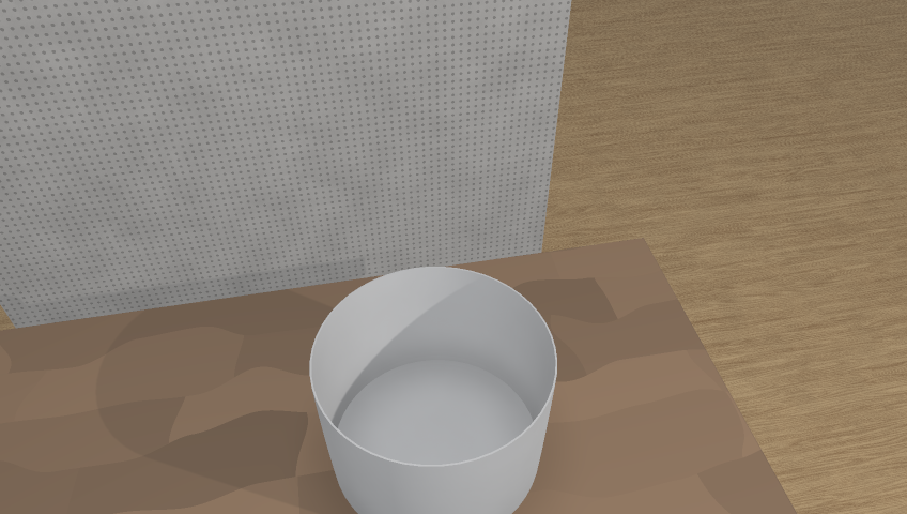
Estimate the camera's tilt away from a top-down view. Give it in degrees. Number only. 45
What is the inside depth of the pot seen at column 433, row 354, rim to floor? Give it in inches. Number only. 4.5
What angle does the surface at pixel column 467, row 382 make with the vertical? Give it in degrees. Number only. 90
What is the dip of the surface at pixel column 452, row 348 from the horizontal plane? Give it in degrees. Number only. 88
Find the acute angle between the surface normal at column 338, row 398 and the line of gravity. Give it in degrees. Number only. 88
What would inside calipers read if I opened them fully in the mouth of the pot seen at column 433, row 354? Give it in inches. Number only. 6.6
